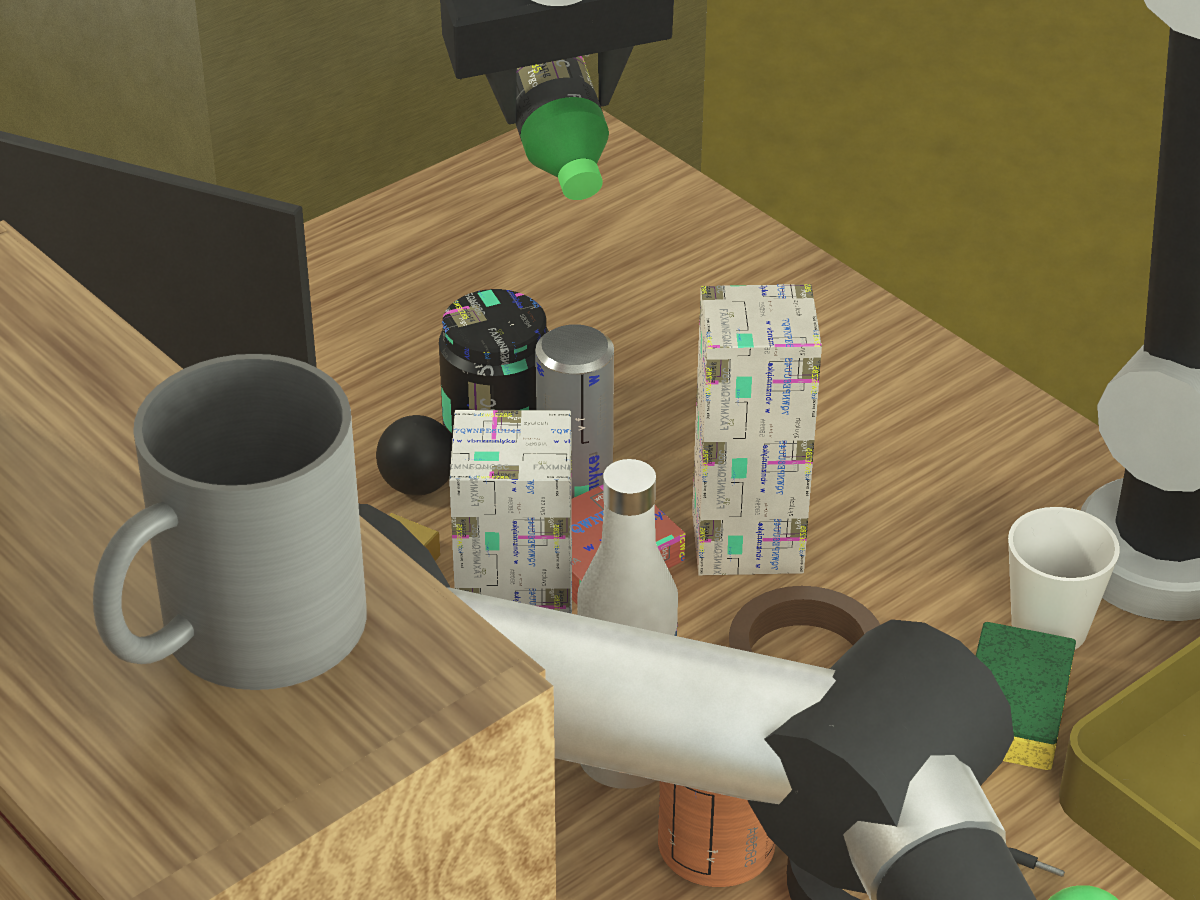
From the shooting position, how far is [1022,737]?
4.966ft

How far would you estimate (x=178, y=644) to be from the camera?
88.8 centimetres

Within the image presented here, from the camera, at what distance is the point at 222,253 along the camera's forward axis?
1240 millimetres

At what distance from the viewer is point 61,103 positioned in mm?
2617

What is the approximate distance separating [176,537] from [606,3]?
2.936 ft

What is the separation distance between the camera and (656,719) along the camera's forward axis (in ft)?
3.891

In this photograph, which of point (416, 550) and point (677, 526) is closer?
point (416, 550)

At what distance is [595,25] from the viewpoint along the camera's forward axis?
5.552 ft

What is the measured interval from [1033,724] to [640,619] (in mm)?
273

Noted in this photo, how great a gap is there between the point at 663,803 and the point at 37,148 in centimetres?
52.3

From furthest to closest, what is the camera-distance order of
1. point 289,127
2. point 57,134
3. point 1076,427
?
1. point 57,134
2. point 289,127
3. point 1076,427

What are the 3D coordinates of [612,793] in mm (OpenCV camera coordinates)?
(8, 213, 1512)

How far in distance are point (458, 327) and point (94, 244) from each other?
45.1 cm

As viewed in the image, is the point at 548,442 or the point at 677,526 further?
the point at 677,526

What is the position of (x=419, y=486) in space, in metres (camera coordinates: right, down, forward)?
(-0.126, 0.025, 1.698)

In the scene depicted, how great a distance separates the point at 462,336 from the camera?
1.684m

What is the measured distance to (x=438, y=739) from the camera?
34.79 inches
